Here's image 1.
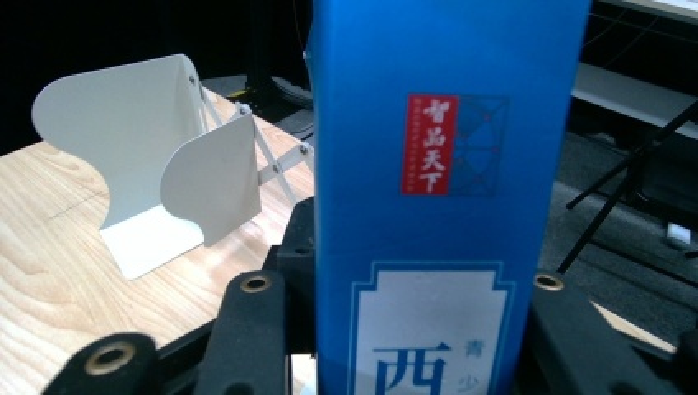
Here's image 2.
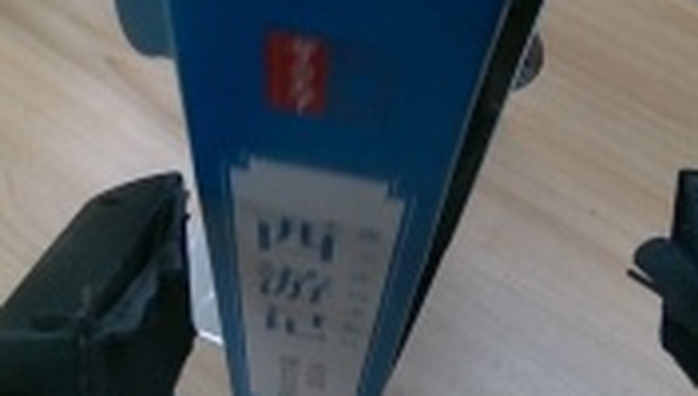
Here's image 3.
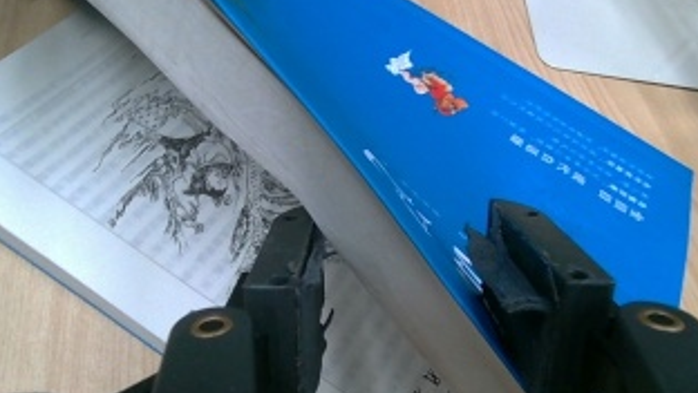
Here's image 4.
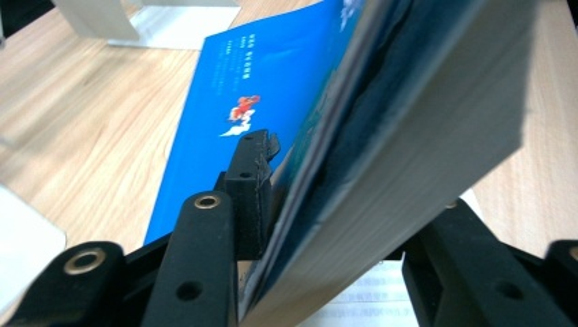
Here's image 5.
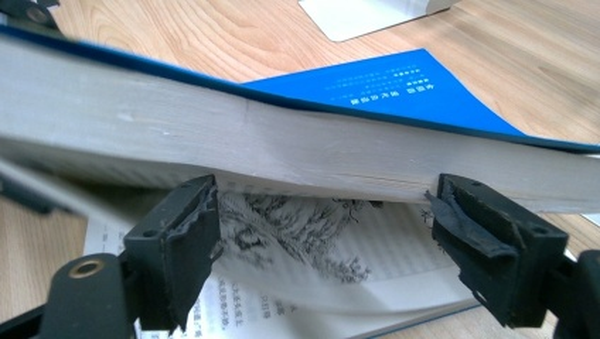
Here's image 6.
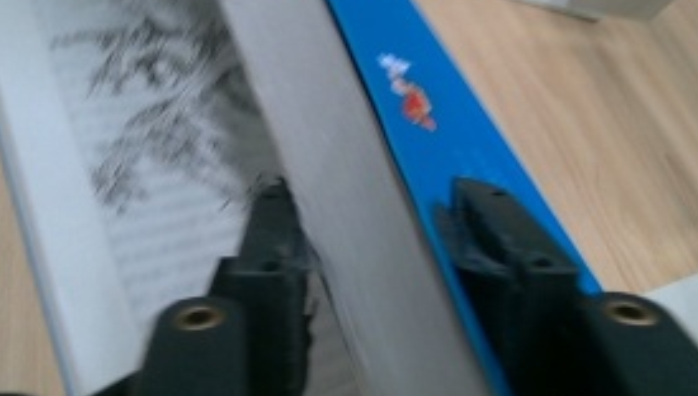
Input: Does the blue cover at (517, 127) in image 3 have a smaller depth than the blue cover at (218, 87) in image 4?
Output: yes
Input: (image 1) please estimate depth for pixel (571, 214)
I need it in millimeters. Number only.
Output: 1416
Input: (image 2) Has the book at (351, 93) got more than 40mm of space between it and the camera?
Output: yes
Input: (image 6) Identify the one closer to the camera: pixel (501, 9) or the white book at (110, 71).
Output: white book at (110, 71)
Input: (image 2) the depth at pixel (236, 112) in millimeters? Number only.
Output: 83
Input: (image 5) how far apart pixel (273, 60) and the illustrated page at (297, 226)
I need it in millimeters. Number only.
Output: 168
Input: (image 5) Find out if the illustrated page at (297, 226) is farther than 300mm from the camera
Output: no
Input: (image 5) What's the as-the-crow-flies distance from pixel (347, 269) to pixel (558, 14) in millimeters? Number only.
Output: 327
